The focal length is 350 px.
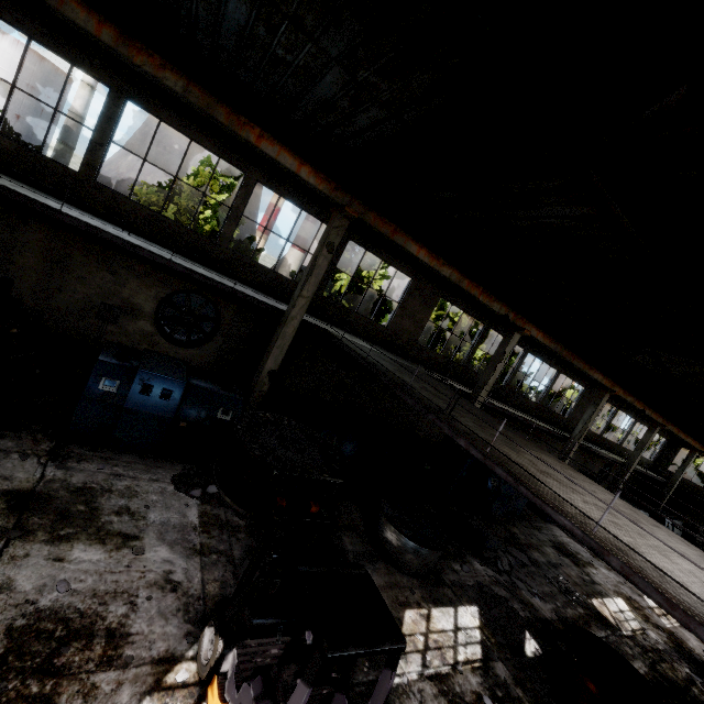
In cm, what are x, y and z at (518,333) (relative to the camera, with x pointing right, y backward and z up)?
(765, -1616, 83)

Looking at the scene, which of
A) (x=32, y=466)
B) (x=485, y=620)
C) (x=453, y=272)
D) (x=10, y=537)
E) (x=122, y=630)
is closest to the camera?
(x=122, y=630)

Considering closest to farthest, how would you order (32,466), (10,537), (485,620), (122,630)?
(122,630), (10,537), (32,466), (485,620)

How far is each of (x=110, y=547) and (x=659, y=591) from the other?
7.58m

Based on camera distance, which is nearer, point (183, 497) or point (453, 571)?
point (183, 497)

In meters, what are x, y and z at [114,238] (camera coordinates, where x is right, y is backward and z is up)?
(-6.23, -9.26, 2.99)

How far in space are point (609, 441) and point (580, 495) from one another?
29948 mm

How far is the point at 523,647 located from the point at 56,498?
10120mm

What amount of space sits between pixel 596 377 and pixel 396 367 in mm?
15212

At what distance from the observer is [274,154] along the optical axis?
962 centimetres

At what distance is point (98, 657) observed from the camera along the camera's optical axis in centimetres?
433

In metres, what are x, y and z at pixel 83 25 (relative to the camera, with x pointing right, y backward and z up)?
(-5.63, -7.37, 6.83)

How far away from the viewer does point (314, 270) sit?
11.2m

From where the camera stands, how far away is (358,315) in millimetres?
15773

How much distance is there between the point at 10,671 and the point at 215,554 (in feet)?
9.62

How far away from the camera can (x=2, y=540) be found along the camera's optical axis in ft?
16.5

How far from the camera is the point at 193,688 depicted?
14.7 ft

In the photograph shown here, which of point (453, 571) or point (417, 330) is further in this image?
point (417, 330)

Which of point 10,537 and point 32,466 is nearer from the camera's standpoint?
point 10,537

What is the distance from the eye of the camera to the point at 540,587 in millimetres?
11203

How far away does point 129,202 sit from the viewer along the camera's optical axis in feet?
36.3

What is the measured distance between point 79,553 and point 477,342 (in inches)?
722

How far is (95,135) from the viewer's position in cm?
1022
